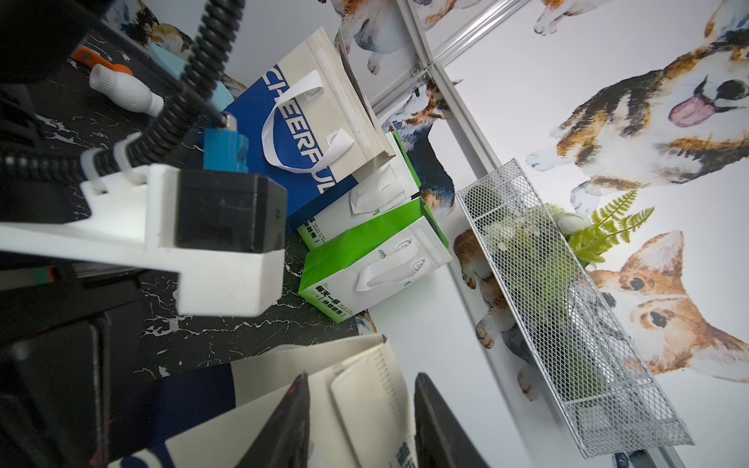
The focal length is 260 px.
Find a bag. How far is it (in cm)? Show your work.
Position in the image: (383, 254)
Endpoints: (305, 299), (436, 224)
Size in pixels = sqrt((436 - 305)^2 + (299 - 224)^2) = 151 px
Actual size: about 26.1 cm
Depth = focal length * actual size / size in pixels = 260 * 26.1 / 151 = 44.9 cm
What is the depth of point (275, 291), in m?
0.10
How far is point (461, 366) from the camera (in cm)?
51.8
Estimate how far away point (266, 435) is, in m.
0.07
